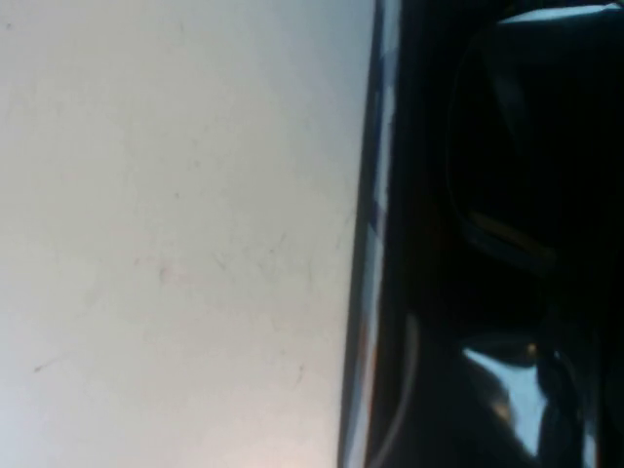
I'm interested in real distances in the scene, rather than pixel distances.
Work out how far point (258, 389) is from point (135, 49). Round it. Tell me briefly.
Somewhere around 10 centimetres.
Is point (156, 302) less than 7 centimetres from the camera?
No.
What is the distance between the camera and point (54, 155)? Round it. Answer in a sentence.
It's about 15 centimetres away.
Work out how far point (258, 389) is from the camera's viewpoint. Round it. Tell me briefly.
17 centimetres, roughly.
